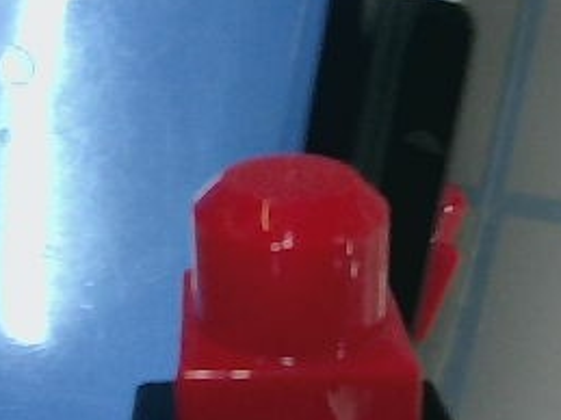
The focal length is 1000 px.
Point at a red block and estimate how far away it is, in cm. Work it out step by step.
Pixel: (299, 382)
Opposite edges: (178, 376), (419, 376)
Apparent size = 419 - 178 = 241 px
Physical size ≈ 3.2 cm
Distance from the camera = focal length × physical size / apparent size = 1000 × 3.2 / 241 = 13.3 cm
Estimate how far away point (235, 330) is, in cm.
13.9
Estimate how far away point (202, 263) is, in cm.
14.4
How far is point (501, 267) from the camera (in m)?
0.40
